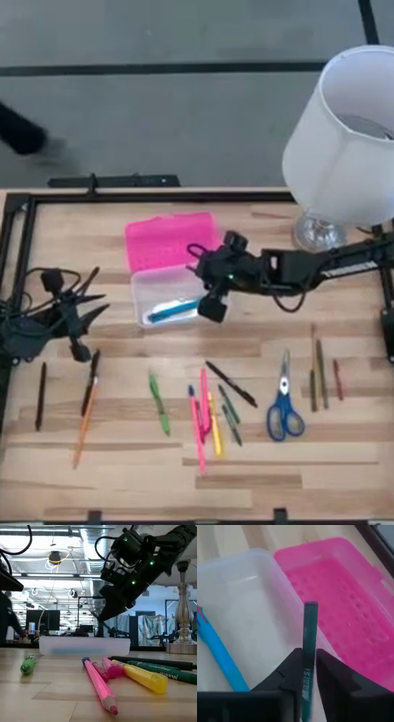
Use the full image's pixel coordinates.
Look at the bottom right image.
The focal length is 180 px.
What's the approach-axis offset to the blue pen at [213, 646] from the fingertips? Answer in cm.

about 6.1 cm

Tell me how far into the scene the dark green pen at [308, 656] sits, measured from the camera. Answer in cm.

about 9.9 cm

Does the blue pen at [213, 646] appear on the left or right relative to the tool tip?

left

